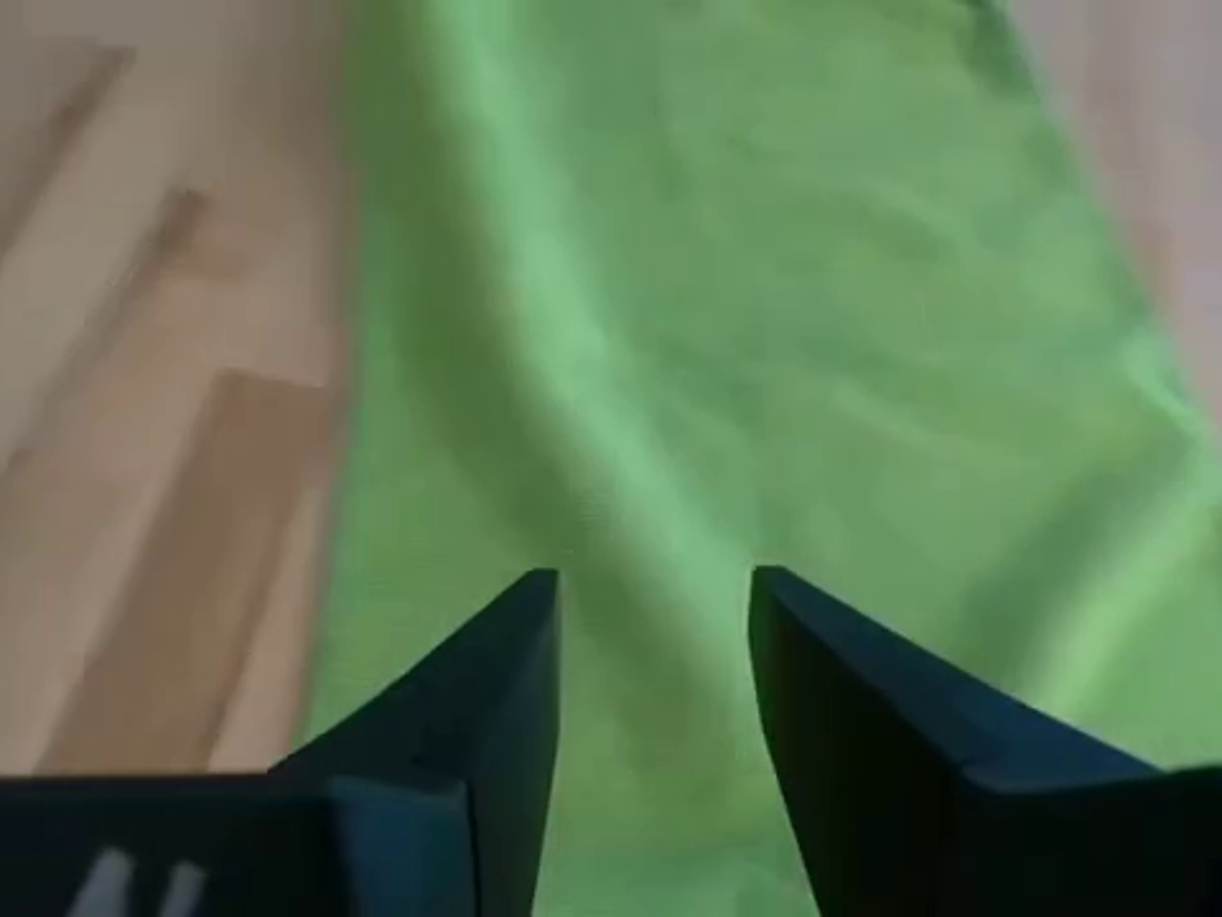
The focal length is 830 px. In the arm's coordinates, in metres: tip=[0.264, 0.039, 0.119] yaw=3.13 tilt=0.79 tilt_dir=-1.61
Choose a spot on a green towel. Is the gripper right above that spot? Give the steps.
Green towel: pixel (762, 340)
Going straight down, the gripper lands at: (608, 724)
Offset right in the image ~ 0.052 m
Offset up in the image ~ 0.123 m
Image right, in the arm's axes = (cos(yaw), sin(yaw)) = (cos(3.13), sin(3.13)) = (-1.000, 0.012)
Image up, in the arm's axes = (-sin(yaw), cos(yaw)) = (-0.012, -1.000)
Move = offset right * image right + offset up * image up = 0.052 * (-1.000, 0.012) + 0.123 * (-0.012, -1.000) = (-0.053, -0.122) m
Target = tip + move = (0.264, 0.039) + (-0.053, -0.122) = (0.211, -0.083) m
Length of the move = sqrt((-0.053)**2 + (-0.122)**2) = 0.133 m
Lined up (within 0.02 m)? 0.133 >= 0.02, so no
